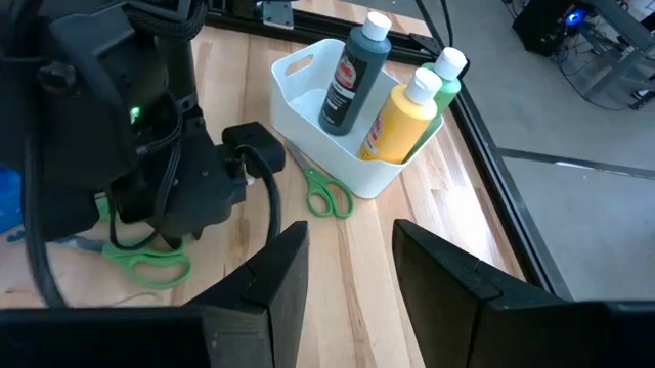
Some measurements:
### pointing at the white bin near (306, 97): required horizontal and vertical move
Round it.
Left: 4 cm, then up: 0 cm.

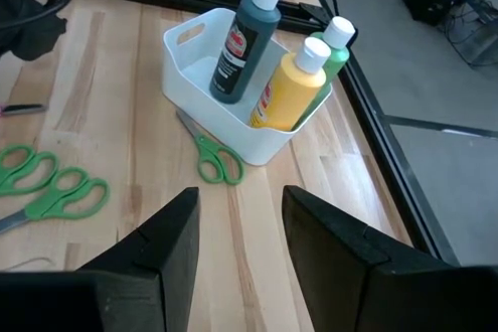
### pointing at the white tub near (199, 44): required horizontal and vertical move
Round it.
Left: 3 cm, then up: 3 cm.

